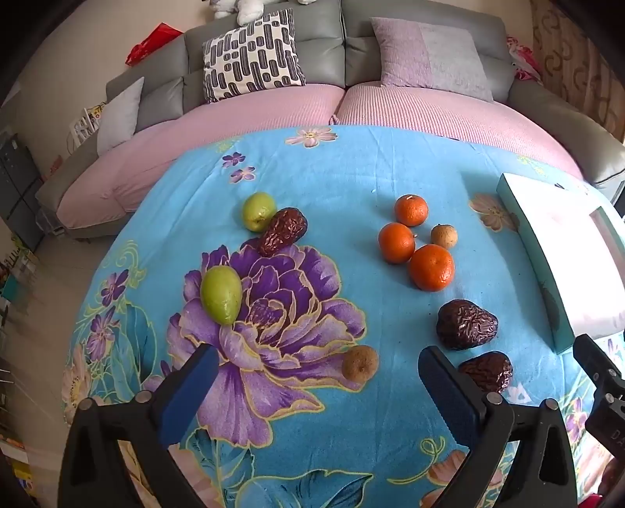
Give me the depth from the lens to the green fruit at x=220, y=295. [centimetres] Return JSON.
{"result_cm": 17.9}
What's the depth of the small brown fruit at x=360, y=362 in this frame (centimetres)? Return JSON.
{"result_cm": 14.5}
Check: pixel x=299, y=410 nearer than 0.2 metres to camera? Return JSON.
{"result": true}
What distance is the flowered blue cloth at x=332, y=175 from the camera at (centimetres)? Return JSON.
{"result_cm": 29.1}
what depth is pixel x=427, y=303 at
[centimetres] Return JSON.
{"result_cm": 18.1}
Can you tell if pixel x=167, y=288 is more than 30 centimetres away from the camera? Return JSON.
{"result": false}
